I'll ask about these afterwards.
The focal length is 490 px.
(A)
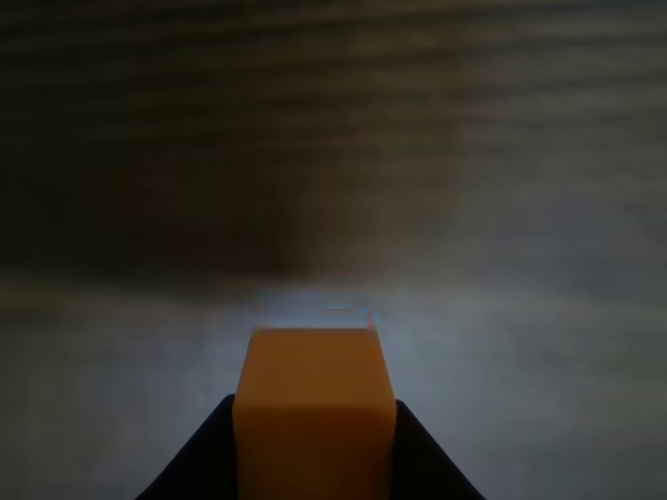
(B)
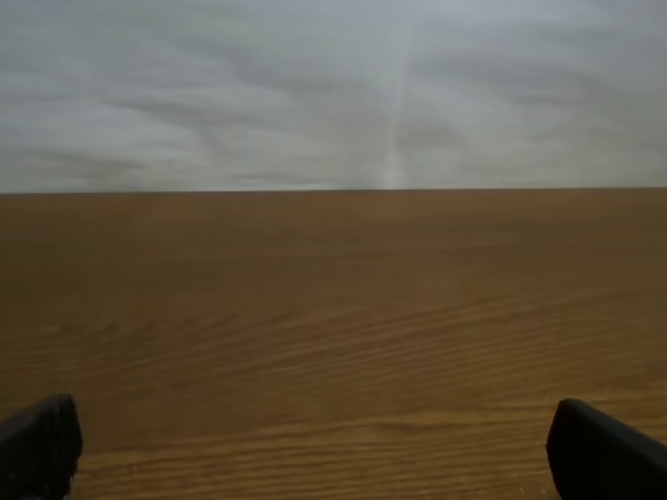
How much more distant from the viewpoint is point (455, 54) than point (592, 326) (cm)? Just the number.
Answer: 16.7
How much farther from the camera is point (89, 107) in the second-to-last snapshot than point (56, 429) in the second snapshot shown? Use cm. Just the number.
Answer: 3.7
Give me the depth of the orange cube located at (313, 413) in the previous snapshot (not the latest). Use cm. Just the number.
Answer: 7.9
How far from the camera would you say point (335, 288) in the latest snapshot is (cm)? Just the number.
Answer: 46.2
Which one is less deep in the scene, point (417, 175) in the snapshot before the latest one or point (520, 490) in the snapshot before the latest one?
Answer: point (417, 175) in the snapshot before the latest one
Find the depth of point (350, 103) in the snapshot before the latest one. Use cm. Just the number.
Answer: 13.2
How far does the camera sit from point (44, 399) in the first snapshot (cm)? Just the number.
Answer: 14.7
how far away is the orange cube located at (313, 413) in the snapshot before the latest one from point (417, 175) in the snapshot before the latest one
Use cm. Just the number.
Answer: 8.2
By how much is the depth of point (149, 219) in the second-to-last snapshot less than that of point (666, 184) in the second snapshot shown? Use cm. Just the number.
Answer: 67.7
